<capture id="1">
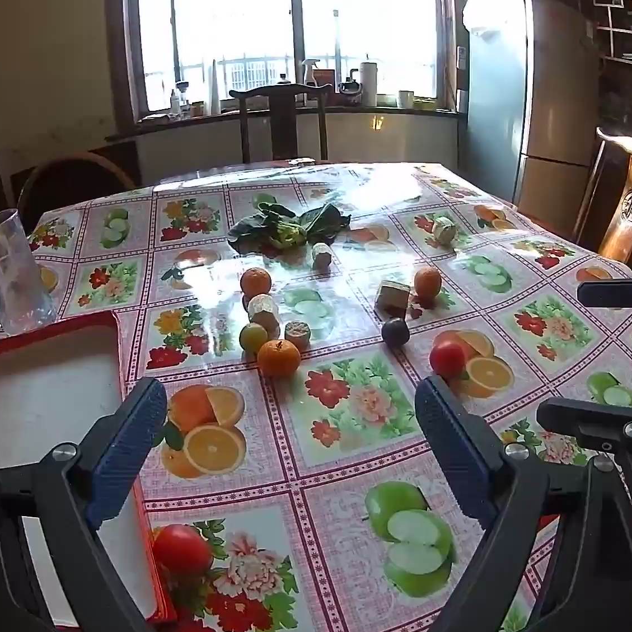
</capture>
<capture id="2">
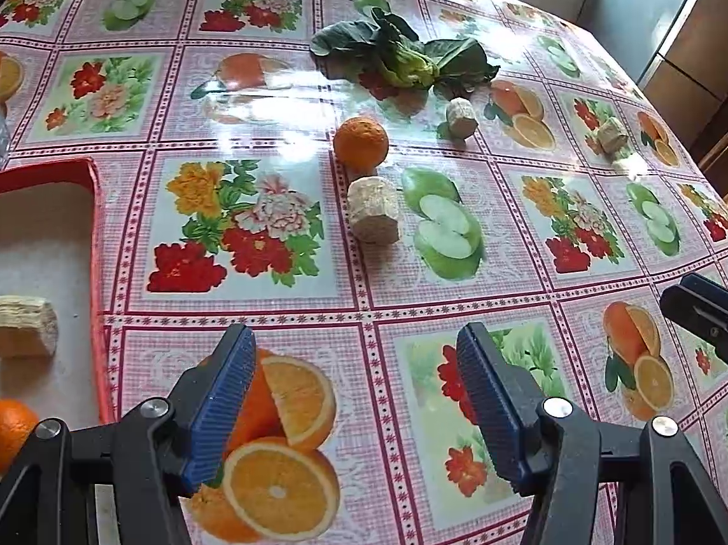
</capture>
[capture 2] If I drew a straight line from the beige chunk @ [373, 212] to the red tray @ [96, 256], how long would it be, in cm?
14 cm.
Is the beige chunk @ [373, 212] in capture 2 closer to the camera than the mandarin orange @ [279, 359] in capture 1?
Yes.
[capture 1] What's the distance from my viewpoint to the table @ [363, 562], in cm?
15 cm.
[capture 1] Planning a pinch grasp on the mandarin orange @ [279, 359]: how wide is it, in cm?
4 cm.
